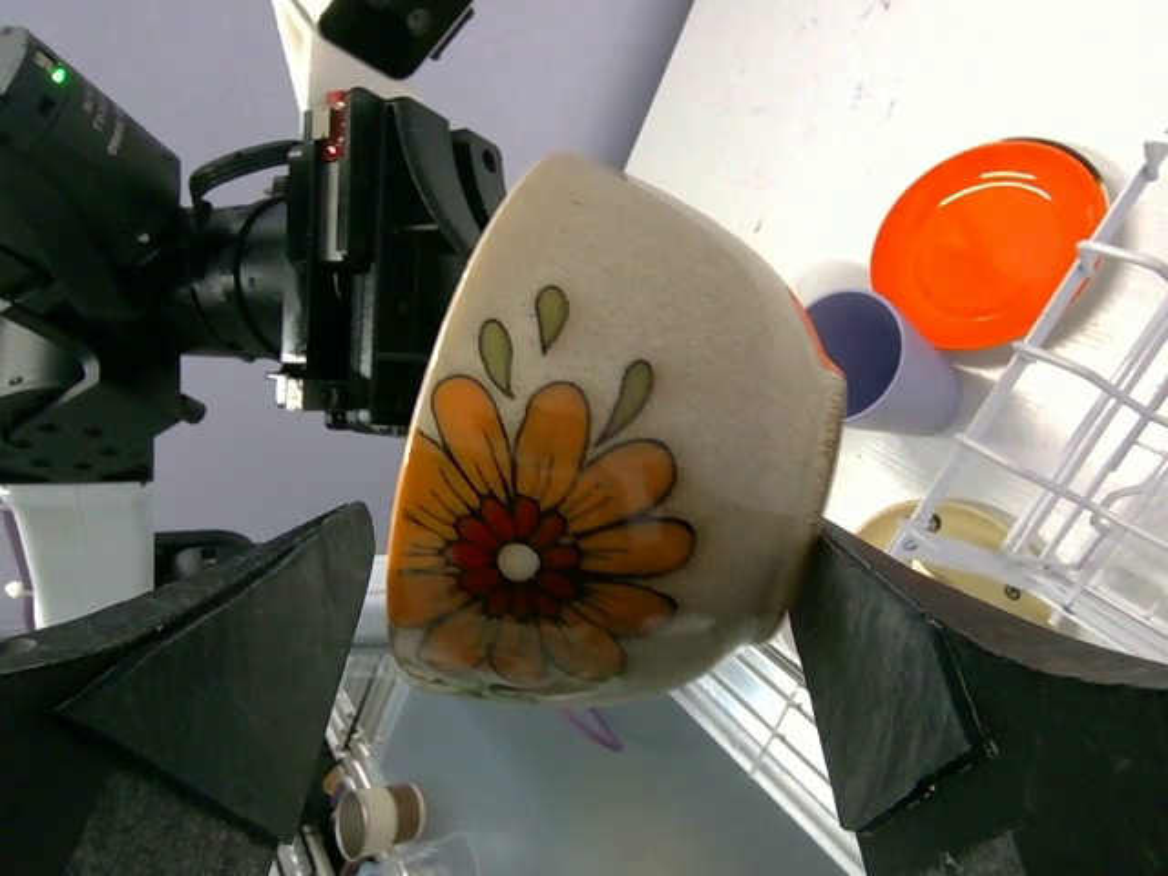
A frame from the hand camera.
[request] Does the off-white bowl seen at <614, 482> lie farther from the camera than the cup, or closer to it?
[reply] closer
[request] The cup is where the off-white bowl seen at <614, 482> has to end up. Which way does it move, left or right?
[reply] right
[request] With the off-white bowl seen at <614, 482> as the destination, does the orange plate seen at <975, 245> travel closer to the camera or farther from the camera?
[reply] closer
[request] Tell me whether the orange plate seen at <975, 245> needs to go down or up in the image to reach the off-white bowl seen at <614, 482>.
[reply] down
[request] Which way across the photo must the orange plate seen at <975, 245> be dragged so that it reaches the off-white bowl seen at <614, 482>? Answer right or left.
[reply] left
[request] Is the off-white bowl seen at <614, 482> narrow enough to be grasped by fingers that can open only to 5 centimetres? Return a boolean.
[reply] false
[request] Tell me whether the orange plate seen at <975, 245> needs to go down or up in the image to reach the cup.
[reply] down
